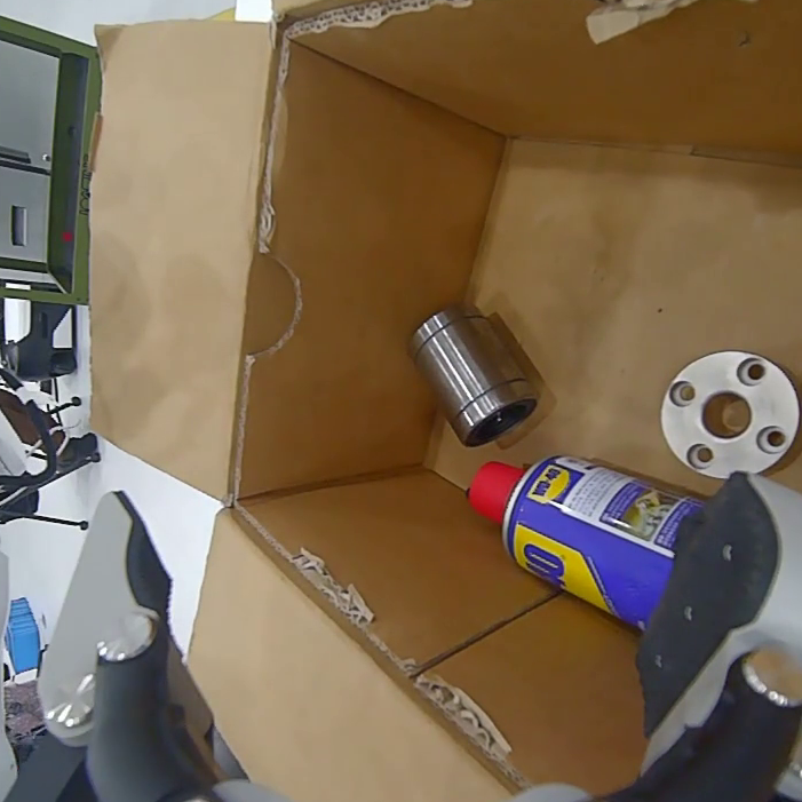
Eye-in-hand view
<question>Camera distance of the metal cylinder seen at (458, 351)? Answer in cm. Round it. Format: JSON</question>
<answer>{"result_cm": 32}</answer>
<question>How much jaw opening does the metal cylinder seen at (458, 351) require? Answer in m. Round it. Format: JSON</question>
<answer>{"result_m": 0.05}</answer>
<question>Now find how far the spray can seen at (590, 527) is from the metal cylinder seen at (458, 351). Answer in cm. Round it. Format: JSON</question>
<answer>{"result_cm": 13}</answer>
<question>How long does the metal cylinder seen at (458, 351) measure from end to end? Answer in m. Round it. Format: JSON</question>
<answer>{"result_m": 0.08}</answer>
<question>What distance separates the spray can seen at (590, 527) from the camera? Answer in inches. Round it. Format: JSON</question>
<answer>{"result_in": 10}</answer>
